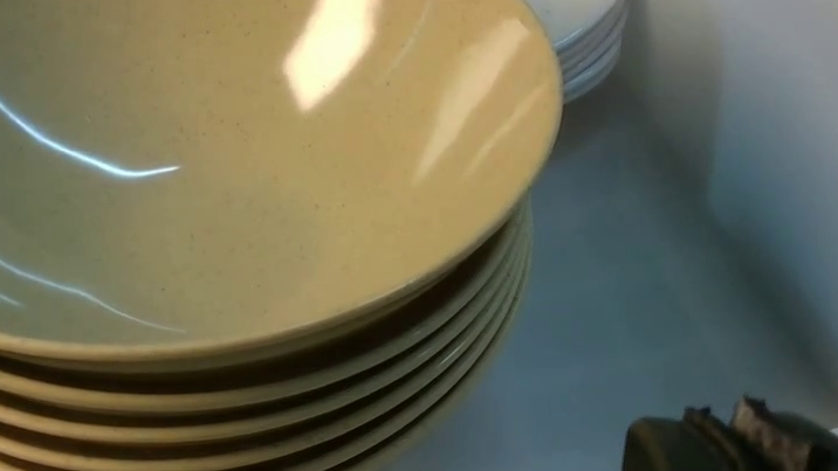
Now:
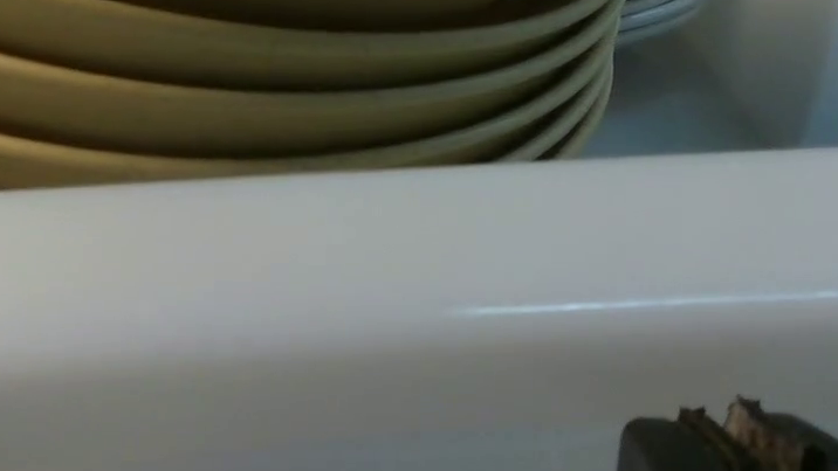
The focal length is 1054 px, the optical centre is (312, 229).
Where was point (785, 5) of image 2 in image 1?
[685, 63]
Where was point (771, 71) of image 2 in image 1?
[682, 115]
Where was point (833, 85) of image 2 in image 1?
[727, 141]
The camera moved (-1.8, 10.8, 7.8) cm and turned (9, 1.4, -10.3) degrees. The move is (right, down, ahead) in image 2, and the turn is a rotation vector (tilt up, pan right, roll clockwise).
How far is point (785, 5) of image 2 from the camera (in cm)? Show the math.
In image 1: (685, 63)
Lens distortion: small
With the camera's turn undone = (685, 63) rotated by (-9, -1.4, 10.3) degrees = (662, 295)
Shift in y = 295 - 5 = 290 px
Pixels from centre = 295 - 229 = 66 px
Depth = (focal length · move down - pixels from centre · move ahead) / shift = (1054 · 10.8 - 66 · 7.8) / 290 = (11383.2 - 514.8) / 290 = 10868.4 / 290 = 37.5 cm
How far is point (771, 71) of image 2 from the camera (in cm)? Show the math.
In image 1: (682, 115)
Lens distortion: small
With the camera's turn undone = (682, 115) rotated by (-9, -1.4, 10.3) degrees = (653, 346)
Shift in y = 346 - 71 = 275 px
Pixels from centre = 346 - 229 = 117 px
Depth = (focal length · move down - pixels from centre · move ahead) / shift = (1054 · 10.8 - 117 · 7.8) / 275 = (11383.2 - 912.6) / 275 = 10470.6 / 275 = 38.1 cm
